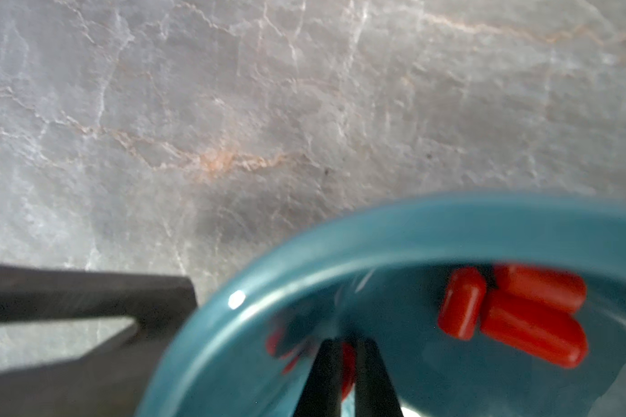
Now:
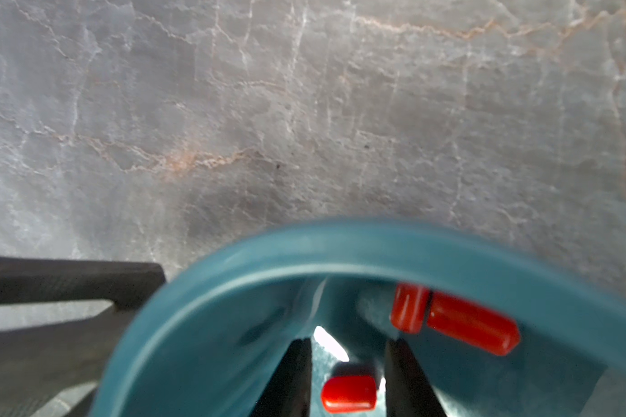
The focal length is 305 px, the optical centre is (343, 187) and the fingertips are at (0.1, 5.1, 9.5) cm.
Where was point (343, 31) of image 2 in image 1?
[408, 29]
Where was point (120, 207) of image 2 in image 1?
[146, 206]
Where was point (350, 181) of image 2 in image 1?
[408, 192]
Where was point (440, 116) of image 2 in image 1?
[516, 126]
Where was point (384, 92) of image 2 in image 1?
[453, 97]
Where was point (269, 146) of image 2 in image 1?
[317, 149]
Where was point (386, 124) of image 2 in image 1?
[453, 133]
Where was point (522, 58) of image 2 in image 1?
[615, 67]
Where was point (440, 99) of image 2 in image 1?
[517, 108]
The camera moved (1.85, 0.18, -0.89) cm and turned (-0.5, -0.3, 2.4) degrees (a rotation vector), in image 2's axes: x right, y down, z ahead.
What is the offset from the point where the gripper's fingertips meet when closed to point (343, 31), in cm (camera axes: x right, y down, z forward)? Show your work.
Match in image 1: (408, 29)
Lens distortion: small
Corrected for the turn = (408, 29) rotated by (0.5, 0.3, -2.4) degrees = (403, 23)
Shift in x = 403 - 343 = 60 px
Pixels from centre = 403 - 343 = 60 px
Depth = (focal length · move right - pixels from centre · move ahead) / shift = (305 · 1.85 - 60 · (-0.89)) / 60 = (564.25 - (-53.4)) / 60 = 617.65 / 60 = 10.3 cm
Right of the camera ≈ 0.0 cm
Down from the camera ≈ -4.9 cm
Offset = (right, down, depth) - fingertips = (0.0, -4.9, 10.3) - (0.1, 5.1, 9.5) = (-0.1, -10.0, 0.8) cm
Is that point where the fingertips would close? no
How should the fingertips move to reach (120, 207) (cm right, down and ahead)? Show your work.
Match in image 1: (146, 206)
Lens distortion: small
Corrected for the turn = (146, 206) rotated by (0.5, 0.3, -2.4) degrees = (149, 211)
Shift in x = 149 - 120 = 29 px
Pixels from centre = 149 - 343 = -194 px
Depth = (focal length · move right - pixels from centre · move ahead) / shift = (305 · 1.85 - (-194) · (-0.89)) / 29 = (564.25 - 172.66) / 29 = 391.59 / 29 = 13.5 cm
Right of the camera = (x - centre x) · depth / focal length = (120 - 343) · 13.5 / 305 = -9.9 cm
Down from the camera = (y - centre y) · depth / focal length = (207 - 187) · 13.5 / 305 = 0.9 cm
Offset = (right, down, depth) - fingertips = (-9.9, 0.9, 13.5) - (0.1, 5.1, 9.5) = (-10.0, -4.2, 4.0) cm
Is that point where the fingertips would close? no
